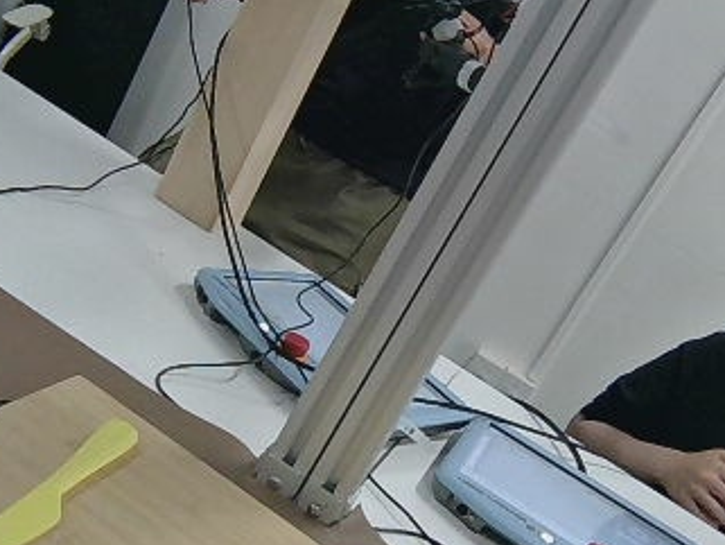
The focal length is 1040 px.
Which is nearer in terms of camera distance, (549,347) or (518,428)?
(518,428)

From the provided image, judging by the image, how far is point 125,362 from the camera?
97.2cm

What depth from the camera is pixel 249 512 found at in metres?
0.636

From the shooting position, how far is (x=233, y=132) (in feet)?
4.414

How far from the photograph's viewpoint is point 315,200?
5.527 ft

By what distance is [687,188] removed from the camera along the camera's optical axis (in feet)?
7.971

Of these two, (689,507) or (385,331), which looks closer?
(385,331)

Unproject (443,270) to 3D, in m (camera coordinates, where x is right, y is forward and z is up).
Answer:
(0.049, 0.632, 0.001)

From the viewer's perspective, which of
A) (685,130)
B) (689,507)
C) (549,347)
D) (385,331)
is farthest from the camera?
(549,347)

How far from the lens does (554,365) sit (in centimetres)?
259.2

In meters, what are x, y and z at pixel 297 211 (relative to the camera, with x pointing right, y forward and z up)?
(-0.105, 1.684, 0.097)

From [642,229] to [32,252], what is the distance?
171.2 centimetres

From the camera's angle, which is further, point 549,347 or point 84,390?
point 549,347

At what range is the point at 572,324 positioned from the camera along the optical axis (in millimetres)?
2549

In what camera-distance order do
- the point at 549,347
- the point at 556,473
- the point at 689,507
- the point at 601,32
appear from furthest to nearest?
the point at 549,347 > the point at 689,507 > the point at 556,473 > the point at 601,32

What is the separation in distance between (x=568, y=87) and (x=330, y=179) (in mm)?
1104

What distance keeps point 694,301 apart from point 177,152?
5.020 feet

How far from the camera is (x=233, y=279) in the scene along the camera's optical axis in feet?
3.924

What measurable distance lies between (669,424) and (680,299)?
92.3cm

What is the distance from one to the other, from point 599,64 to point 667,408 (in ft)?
3.762

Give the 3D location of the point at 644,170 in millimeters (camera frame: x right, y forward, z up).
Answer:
(656, 2444, 235)

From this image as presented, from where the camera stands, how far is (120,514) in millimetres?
573

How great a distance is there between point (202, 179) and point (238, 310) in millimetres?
290
